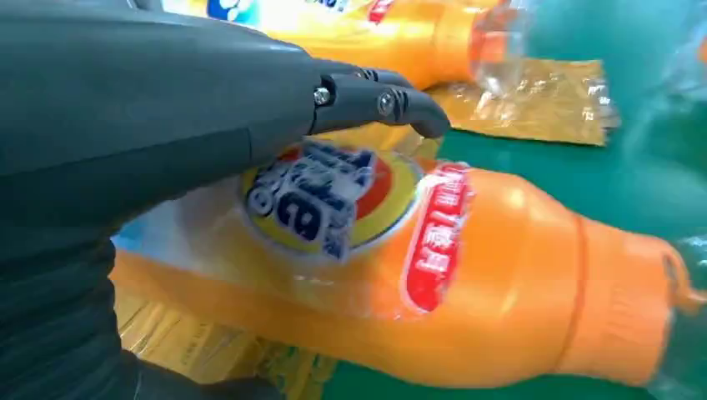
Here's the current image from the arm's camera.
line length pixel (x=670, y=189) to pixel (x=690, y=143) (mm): 48
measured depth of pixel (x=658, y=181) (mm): 201
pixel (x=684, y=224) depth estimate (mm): 179
